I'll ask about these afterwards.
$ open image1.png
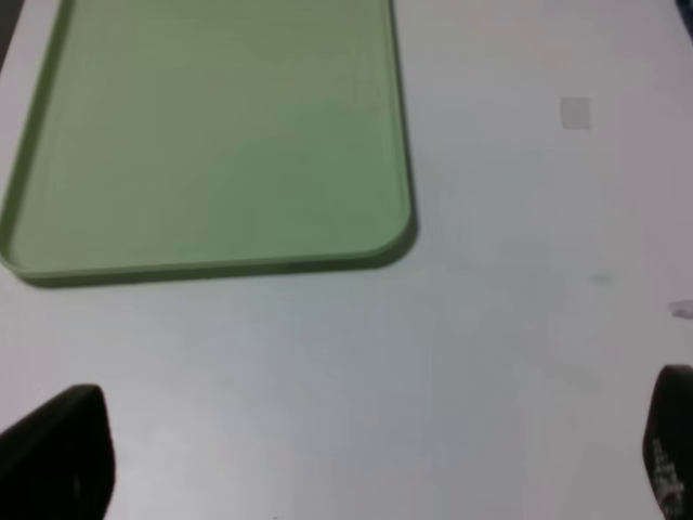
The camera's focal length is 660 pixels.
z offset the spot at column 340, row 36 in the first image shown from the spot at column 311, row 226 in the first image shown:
9.3 cm
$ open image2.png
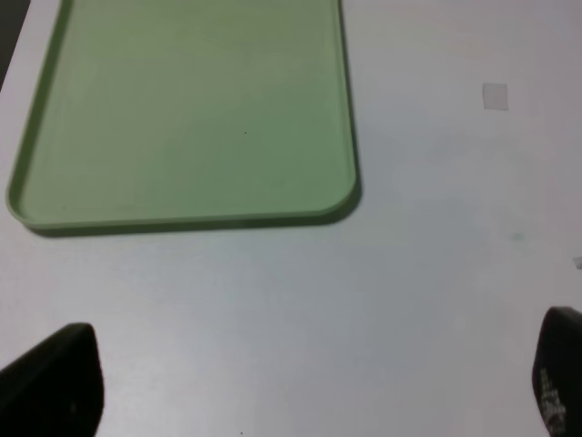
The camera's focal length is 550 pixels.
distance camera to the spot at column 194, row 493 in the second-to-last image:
33.9 cm
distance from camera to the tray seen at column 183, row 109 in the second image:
47.9 cm
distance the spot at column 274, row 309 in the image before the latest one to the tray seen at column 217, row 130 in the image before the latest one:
15.3 cm
